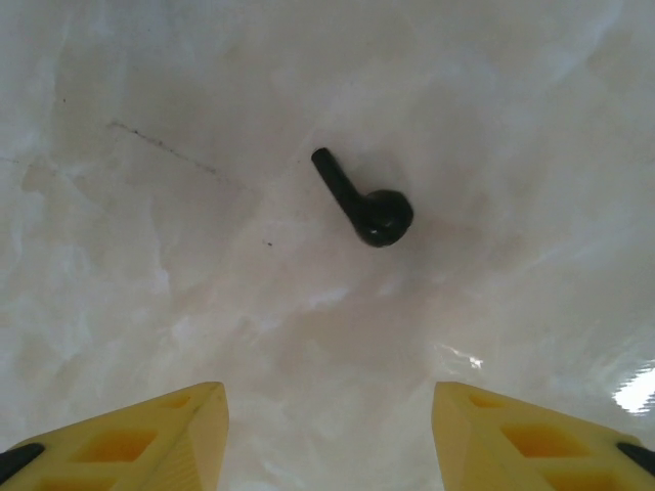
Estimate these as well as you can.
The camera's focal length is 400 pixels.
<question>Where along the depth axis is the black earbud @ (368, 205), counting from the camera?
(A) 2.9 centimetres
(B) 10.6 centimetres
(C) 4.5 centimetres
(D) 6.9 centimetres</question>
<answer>B</answer>
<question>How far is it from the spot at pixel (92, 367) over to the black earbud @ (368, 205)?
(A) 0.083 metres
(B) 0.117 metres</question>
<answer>B</answer>
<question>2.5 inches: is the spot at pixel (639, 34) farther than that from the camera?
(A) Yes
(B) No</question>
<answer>A</answer>
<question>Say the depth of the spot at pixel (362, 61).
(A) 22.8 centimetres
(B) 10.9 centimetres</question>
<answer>B</answer>
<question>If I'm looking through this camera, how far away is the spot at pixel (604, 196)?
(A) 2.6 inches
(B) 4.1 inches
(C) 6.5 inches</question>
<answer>B</answer>
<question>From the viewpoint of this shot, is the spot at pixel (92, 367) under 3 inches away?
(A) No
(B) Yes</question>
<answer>A</answer>
